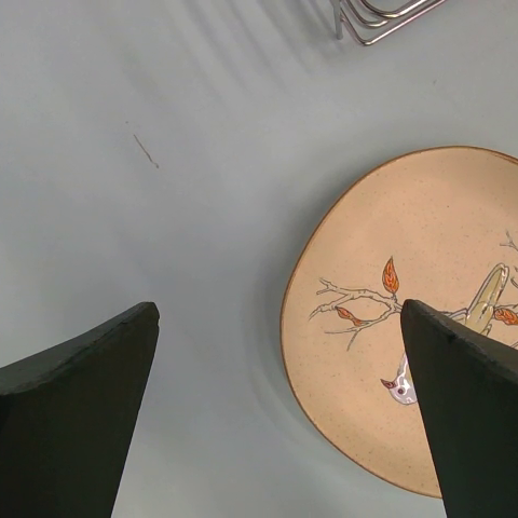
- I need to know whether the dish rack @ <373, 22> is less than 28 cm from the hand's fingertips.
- Yes
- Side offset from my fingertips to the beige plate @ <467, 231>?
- 11 cm to the right
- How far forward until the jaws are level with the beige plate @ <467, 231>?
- 10 cm
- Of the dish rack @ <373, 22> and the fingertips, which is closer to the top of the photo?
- The dish rack @ <373, 22>
